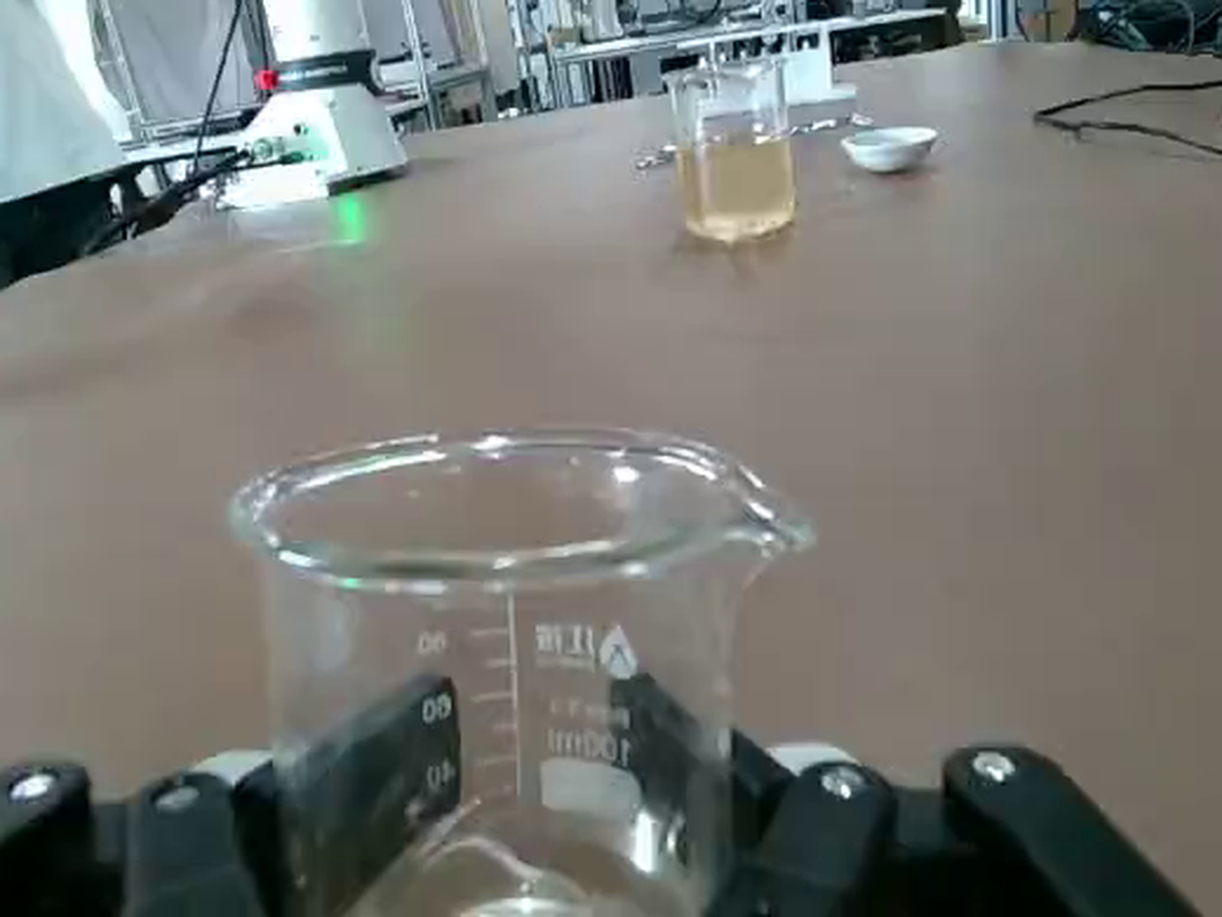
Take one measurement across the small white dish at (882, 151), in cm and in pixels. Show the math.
Physical size ~ 5.8 cm
Opposite edges: (847, 150), (929, 150)
Size in the image = 929 - 847 = 82 px
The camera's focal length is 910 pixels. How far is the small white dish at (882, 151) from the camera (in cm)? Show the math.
Distance = focal length * physical size / size in the image = 910 * 5.8 / 82 = 64.4 cm
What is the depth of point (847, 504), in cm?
25.5
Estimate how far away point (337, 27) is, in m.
1.03
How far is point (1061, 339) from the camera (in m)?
0.34
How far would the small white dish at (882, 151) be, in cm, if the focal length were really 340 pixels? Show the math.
Distance = focal length * physical size / size in the image = 340 * 5.8 / 82 = 24.0 cm
